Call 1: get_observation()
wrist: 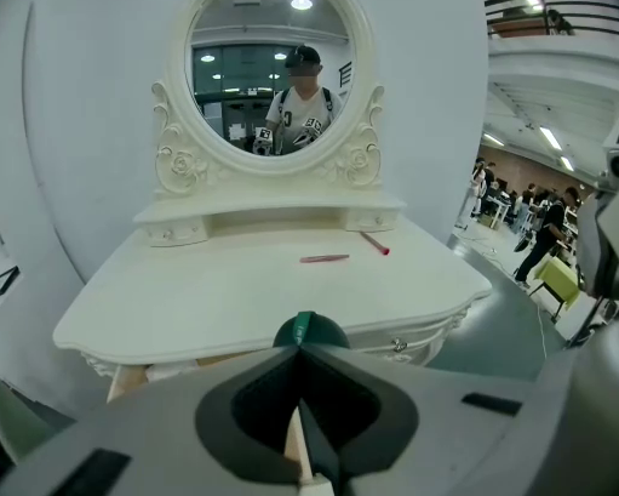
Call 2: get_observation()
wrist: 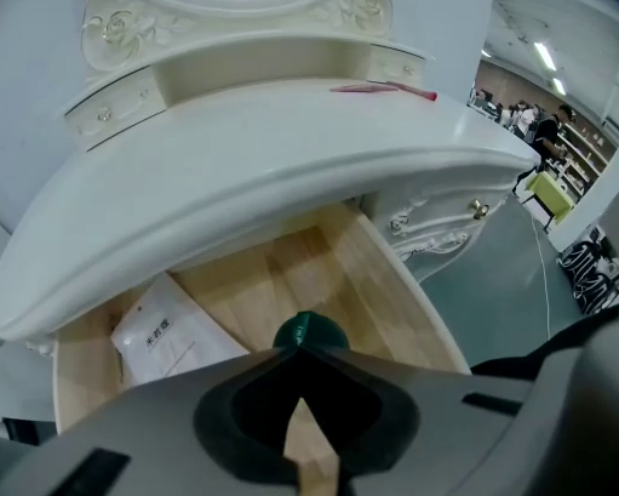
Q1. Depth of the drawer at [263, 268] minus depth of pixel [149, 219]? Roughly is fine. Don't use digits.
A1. fourteen centimetres

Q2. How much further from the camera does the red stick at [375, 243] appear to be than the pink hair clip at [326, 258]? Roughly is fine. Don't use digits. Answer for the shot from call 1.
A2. seven centimetres

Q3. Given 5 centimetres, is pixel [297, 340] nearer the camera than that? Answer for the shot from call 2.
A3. nope

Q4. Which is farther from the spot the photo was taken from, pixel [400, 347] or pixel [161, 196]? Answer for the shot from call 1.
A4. pixel [161, 196]

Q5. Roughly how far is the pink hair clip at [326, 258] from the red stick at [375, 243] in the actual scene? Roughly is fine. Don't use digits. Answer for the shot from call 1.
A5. sixteen centimetres

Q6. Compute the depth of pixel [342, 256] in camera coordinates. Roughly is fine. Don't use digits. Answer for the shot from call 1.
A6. forty-one centimetres

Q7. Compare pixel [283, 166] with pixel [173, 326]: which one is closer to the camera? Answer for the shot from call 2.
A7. pixel [283, 166]

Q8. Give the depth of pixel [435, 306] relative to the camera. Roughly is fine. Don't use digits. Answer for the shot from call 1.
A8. thirty centimetres

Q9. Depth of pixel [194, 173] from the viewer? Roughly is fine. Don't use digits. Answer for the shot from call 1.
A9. forty-three centimetres

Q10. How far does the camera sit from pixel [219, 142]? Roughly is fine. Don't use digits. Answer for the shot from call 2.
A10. ten centimetres

